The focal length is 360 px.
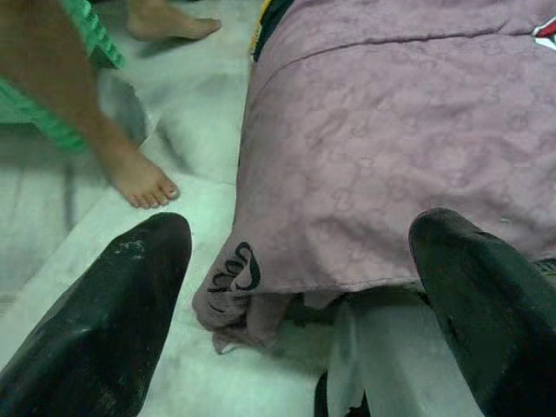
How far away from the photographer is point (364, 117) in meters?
0.235

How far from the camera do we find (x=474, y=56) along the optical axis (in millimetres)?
247

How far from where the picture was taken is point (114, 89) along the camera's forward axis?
889mm

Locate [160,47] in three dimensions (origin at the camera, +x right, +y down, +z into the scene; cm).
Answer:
(-31.7, -42.9, 93.7)

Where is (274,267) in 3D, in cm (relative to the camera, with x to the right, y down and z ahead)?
(-0.3, 4.0, 24.4)

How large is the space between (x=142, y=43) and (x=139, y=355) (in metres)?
1.062

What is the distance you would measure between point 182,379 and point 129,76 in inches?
28.98

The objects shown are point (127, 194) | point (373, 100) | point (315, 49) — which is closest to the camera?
point (373, 100)

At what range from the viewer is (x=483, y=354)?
0.222 ft

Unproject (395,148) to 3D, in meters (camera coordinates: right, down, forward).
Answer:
(0.072, -0.037, 0.218)

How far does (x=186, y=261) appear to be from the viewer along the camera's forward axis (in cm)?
10.1

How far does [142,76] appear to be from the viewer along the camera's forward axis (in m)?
0.900

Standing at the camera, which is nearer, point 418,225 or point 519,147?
point 418,225

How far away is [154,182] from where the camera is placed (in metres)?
0.731

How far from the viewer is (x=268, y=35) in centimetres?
37.1

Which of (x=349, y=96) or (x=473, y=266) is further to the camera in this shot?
(x=349, y=96)

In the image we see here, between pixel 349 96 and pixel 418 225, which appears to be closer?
pixel 418 225

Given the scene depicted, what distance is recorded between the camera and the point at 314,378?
0.567m

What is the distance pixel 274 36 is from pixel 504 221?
0.261 metres

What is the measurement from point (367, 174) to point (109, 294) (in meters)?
0.179

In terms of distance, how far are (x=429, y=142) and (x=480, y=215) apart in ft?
0.176

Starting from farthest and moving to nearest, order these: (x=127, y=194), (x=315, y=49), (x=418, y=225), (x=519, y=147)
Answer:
(x=127, y=194) → (x=315, y=49) → (x=519, y=147) → (x=418, y=225)

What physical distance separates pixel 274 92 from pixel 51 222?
2.201ft
